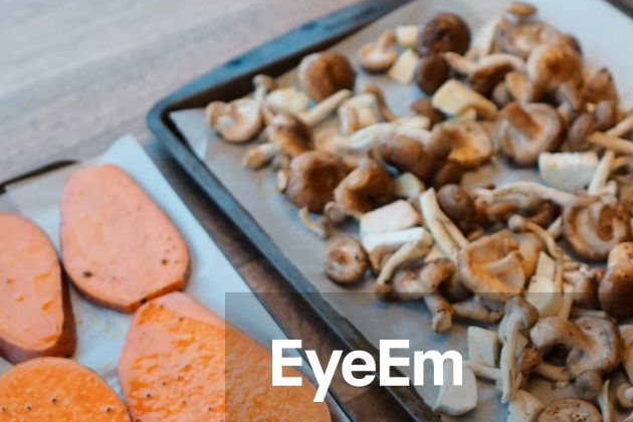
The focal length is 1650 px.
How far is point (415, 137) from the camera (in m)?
0.758
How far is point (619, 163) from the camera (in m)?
0.754
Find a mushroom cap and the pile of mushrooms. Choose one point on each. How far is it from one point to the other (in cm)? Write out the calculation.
Mushroom cap: pixel (499, 264), depth: about 70.8 cm
Pile of mushrooms: pixel (593, 253), depth: about 72.0 cm
Offset across the image: about 4.2 cm
Depth offset = 72.0 - 70.8 = 1.2 cm
Total distance = sqrt(offset across the image^2 + depth offset^2) = sqrt(4.2^2 + 1.2^2) = 4.4 cm
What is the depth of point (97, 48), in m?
0.853
